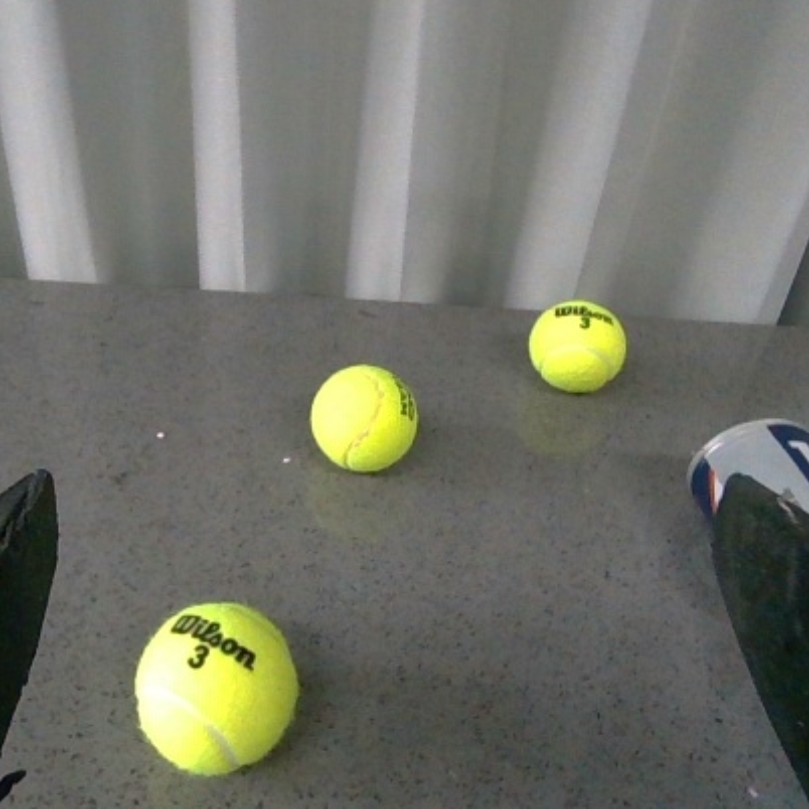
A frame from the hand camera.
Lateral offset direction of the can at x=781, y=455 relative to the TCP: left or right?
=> Right
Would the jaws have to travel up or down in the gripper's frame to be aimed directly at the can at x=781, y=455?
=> Down
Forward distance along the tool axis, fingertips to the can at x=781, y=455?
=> 24.3 cm
